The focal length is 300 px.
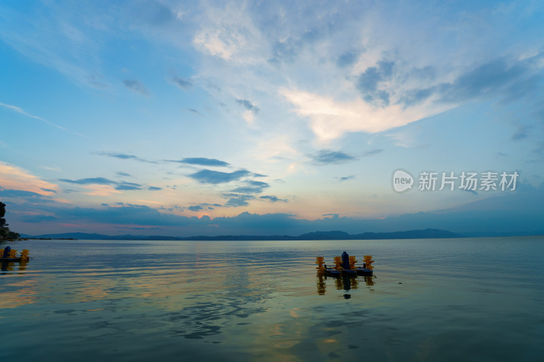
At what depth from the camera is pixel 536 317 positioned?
18688mm

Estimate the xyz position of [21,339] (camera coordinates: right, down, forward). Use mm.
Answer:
(-12183, 7736, 14609)

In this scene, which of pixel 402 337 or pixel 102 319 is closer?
pixel 402 337

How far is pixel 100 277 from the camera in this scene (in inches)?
1484

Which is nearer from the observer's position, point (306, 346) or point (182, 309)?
point (306, 346)

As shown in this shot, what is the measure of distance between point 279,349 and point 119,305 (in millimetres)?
14243

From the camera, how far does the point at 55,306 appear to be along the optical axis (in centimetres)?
2134

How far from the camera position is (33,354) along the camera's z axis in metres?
12.9

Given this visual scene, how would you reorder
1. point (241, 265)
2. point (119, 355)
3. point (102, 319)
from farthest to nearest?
point (241, 265) → point (102, 319) → point (119, 355)

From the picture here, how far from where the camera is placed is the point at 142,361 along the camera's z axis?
39.8 feet

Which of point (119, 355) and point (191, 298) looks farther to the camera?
point (191, 298)

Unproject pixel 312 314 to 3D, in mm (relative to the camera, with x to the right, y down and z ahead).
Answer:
(2594, 8589, 19266)

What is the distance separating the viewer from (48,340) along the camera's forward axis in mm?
14508

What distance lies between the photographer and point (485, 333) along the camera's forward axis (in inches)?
619

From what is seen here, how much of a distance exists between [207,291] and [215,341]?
14.3 meters

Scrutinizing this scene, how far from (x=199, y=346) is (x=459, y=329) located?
13.8 meters

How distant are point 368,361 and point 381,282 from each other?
79.6ft

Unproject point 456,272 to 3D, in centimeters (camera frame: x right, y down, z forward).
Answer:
(2636, 1301, 4291)

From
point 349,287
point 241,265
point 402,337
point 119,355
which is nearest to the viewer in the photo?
point 119,355

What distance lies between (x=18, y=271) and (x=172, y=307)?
37.1 meters

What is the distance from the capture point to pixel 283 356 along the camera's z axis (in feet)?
41.1

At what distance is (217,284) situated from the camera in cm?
3234

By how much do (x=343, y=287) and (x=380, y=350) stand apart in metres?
18.6
